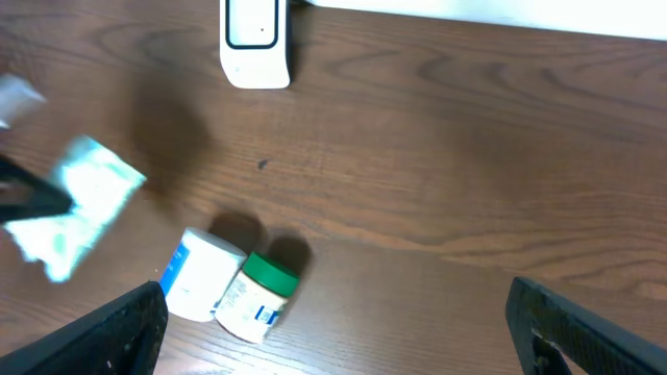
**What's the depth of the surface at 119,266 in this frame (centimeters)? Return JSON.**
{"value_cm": 45.5}

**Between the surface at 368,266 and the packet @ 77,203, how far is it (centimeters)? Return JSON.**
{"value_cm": 32.8}

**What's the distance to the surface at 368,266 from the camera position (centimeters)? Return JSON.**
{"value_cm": 42.6}

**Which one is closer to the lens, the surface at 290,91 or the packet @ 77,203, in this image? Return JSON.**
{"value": "packet @ 77,203"}

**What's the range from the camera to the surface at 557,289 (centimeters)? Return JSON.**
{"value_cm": 40.0}

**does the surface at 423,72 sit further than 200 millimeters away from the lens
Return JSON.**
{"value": true}

